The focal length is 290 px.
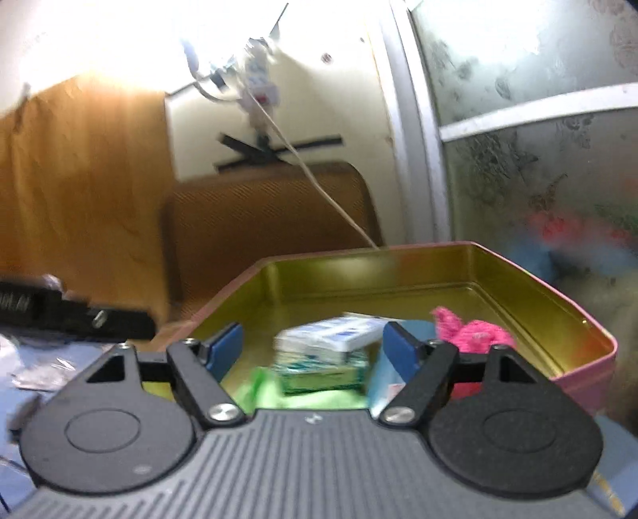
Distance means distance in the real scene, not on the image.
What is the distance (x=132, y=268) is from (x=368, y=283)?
1.393 ft

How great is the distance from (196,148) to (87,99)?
0.280m

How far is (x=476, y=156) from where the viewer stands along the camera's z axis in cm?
38.2

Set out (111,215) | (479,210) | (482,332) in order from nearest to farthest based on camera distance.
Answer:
(482,332)
(479,210)
(111,215)

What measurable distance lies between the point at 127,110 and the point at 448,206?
615mm

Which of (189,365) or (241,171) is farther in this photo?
(241,171)

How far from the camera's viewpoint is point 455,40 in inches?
12.89

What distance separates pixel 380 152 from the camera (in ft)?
1.755

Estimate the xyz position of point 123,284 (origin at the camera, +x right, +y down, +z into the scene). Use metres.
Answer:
(-0.360, 0.054, 0.490)

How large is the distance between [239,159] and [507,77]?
0.442 m

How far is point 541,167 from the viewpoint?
0.265 m

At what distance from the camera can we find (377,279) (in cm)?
41.0

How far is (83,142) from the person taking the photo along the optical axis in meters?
0.421

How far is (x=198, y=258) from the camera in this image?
0.471 metres

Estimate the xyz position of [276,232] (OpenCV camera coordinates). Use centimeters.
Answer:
(-5.5, -3.6, 47.1)

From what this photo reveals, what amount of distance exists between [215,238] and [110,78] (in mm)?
402

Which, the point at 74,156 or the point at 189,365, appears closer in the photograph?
the point at 189,365

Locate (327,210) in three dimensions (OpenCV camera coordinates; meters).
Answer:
(0.027, -0.071, 0.470)

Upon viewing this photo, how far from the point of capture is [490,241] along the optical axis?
395 millimetres

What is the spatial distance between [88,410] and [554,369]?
0.916 feet

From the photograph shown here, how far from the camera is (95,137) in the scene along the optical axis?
1.393ft

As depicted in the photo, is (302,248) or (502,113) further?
(302,248)

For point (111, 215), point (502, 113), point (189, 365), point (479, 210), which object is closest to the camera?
point (189, 365)
